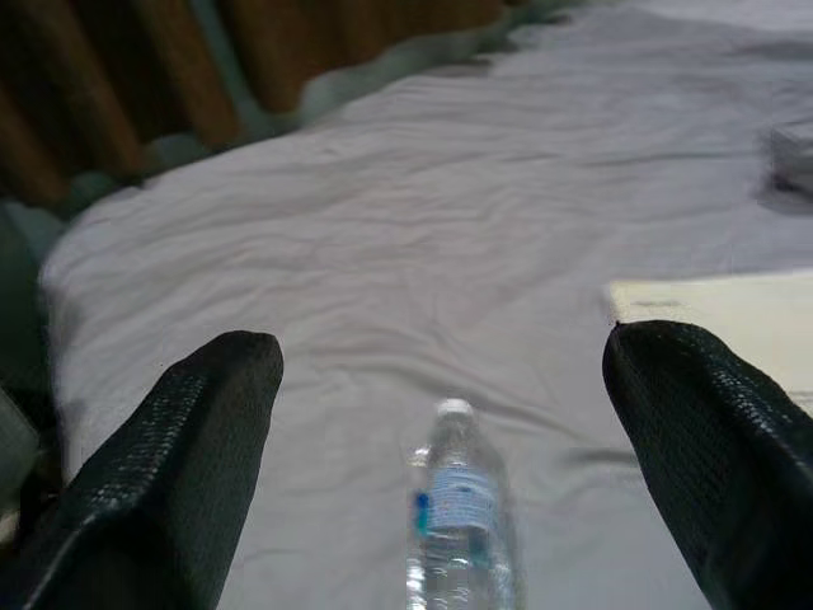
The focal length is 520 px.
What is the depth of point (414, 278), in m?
0.583
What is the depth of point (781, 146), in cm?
55.5
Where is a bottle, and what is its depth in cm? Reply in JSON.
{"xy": [460, 521], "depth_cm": 32.0}
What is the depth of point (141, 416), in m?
0.067
